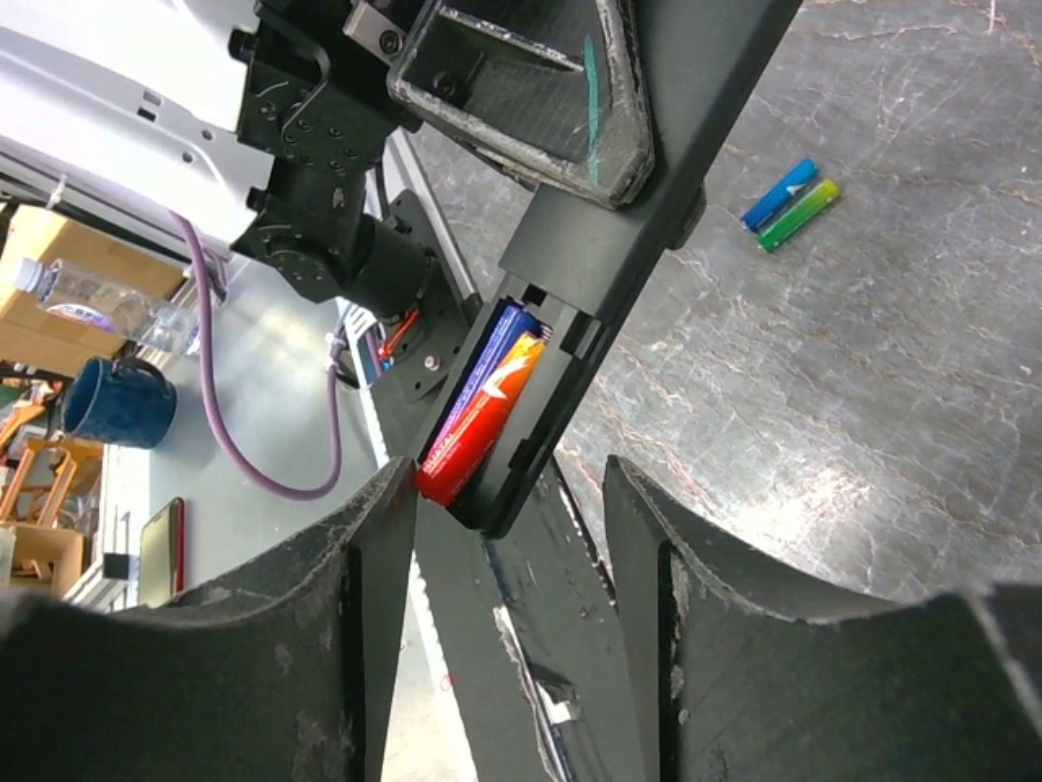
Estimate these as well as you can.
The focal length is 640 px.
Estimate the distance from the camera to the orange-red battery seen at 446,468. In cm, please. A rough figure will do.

14cm

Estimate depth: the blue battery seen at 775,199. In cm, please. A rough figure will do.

32cm

